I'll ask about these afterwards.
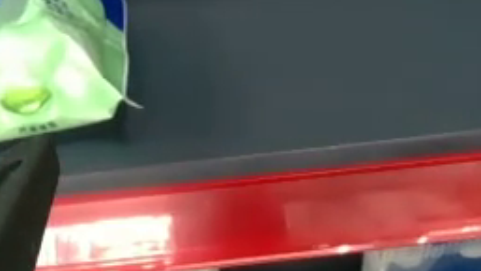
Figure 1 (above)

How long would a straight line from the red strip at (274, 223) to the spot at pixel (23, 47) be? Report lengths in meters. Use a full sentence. The segment joining the red strip at (274, 223) and the spot at pixel (23, 47) has a length of 0.131 metres.
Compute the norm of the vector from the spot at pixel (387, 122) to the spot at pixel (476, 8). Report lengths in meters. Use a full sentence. The Euclidean distance from the spot at pixel (387, 122) to the spot at pixel (476, 8) measures 0.115 metres.
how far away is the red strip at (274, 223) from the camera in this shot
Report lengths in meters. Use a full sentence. The distance between the lens and the red strip at (274, 223) is 0.272 metres.
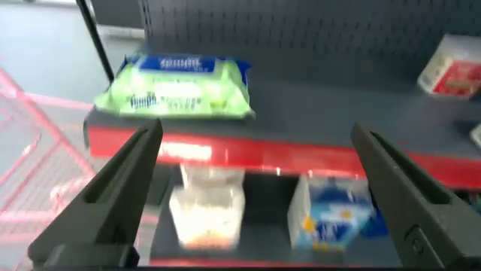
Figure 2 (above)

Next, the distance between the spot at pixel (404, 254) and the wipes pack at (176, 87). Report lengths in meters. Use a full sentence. The Euclidean distance from the spot at pixel (404, 254) to the wipes pack at (176, 87) measures 0.288 metres.
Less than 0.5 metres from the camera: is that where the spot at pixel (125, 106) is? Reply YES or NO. YES
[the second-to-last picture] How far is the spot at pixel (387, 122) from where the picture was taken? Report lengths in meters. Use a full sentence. The camera is separated from the spot at pixel (387, 122) by 0.285 metres.
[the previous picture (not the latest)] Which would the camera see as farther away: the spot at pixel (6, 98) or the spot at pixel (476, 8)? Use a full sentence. Of the pair the spot at pixel (6, 98) and the spot at pixel (476, 8), the one farther out is the spot at pixel (476, 8).
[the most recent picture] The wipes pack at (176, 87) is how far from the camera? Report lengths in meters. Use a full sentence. Measured from the camera, the wipes pack at (176, 87) is 0.314 metres away.
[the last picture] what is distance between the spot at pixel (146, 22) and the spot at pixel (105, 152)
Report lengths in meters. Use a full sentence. Taking depth into account, the spot at pixel (146, 22) and the spot at pixel (105, 152) are 0.337 metres apart.
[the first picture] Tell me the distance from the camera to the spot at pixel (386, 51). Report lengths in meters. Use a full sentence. The depth of the spot at pixel (386, 51) is 0.328 metres.
